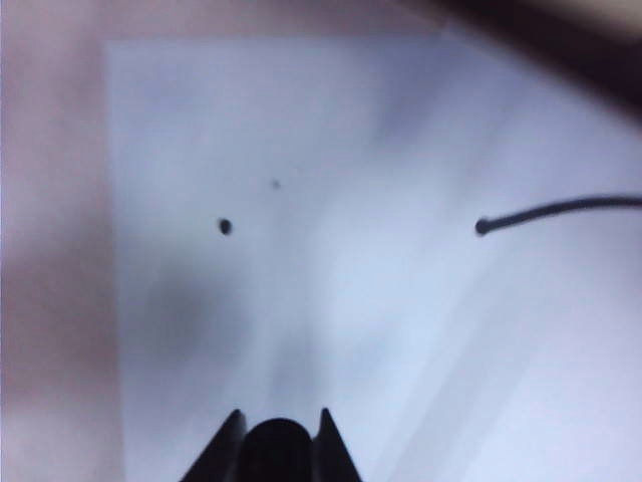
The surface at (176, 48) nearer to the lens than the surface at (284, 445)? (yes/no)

No

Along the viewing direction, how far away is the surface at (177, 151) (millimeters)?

156 mm

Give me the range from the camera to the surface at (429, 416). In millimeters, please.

161 mm

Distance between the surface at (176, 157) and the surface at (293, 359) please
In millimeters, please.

81 mm

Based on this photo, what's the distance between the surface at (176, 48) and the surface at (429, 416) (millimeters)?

152 mm

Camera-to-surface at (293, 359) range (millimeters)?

162 mm

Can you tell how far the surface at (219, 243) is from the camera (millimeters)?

159 mm

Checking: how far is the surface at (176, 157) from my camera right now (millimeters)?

156 mm

